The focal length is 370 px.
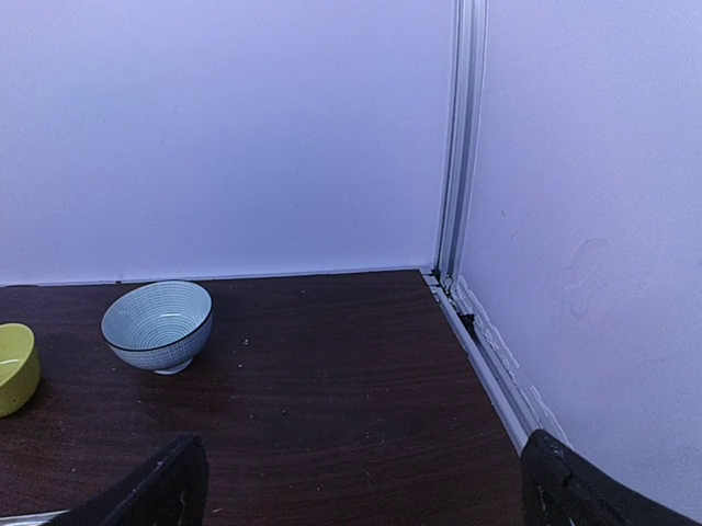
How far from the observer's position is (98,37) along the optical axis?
331mm

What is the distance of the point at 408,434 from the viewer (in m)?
0.269

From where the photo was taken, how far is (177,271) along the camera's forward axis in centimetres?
48.7

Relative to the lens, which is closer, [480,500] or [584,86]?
[480,500]

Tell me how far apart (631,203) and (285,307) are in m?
0.359

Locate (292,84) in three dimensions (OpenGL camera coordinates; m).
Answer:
(-0.076, 0.209, -0.405)

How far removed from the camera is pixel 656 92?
0.557 ft

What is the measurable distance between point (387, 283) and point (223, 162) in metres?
0.258

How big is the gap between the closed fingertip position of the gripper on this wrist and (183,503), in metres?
0.051

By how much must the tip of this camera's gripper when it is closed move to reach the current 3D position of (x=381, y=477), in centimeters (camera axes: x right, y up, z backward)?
(1.6, -10.0, -14.3)

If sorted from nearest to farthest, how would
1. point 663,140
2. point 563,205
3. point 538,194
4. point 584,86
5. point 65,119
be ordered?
1. point 663,140
2. point 584,86
3. point 563,205
4. point 538,194
5. point 65,119

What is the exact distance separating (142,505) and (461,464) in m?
0.243

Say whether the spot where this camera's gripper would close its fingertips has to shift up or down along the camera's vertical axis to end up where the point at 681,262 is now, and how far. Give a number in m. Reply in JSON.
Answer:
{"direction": "up", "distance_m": 0.053}

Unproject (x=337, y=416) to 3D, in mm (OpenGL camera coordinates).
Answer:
(-16, -128, -286)

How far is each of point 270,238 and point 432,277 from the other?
0.760ft

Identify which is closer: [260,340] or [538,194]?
[538,194]

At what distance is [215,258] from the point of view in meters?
0.489

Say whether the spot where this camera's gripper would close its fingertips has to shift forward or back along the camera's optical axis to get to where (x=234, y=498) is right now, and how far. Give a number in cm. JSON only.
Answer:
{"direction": "forward", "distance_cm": 12.0}

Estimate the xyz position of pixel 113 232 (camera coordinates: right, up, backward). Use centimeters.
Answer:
(-34.2, 3.9, -44.7)

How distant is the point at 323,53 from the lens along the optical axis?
39.3 centimetres

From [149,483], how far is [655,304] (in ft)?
0.911

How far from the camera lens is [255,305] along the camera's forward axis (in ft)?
1.390

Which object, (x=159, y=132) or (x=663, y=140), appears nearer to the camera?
(x=663, y=140)

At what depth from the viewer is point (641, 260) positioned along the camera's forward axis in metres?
0.204

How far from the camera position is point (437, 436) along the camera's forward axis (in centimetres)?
26.7

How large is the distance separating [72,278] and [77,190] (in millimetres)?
149

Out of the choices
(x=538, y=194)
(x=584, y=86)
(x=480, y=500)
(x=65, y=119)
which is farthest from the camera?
(x=65, y=119)
